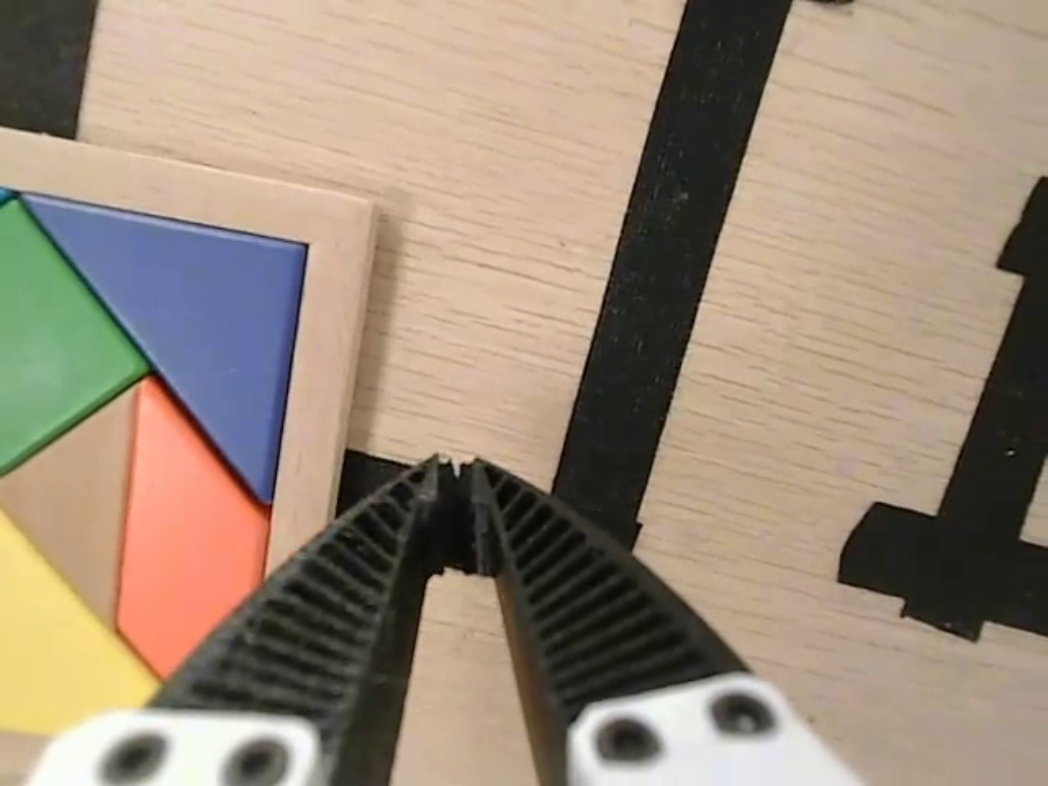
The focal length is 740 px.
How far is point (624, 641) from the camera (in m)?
0.09
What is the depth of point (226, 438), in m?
0.14
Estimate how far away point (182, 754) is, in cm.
7.2
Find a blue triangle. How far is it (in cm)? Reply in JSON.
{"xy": [205, 295], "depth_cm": 13.2}
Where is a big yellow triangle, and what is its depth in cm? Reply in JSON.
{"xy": [67, 670], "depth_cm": 14.3}
